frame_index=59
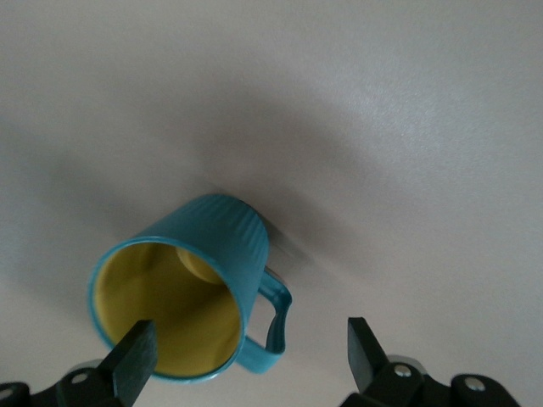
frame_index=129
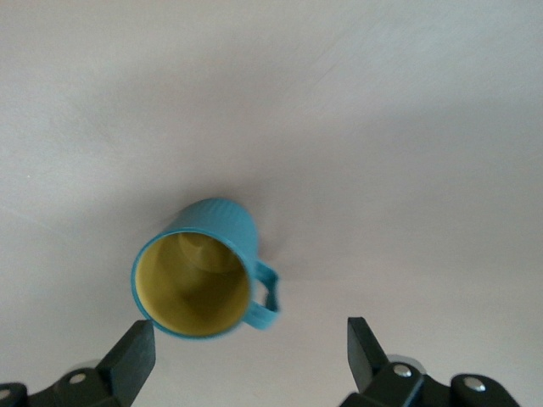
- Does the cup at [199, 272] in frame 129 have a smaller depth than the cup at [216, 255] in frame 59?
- No
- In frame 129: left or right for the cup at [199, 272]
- Left
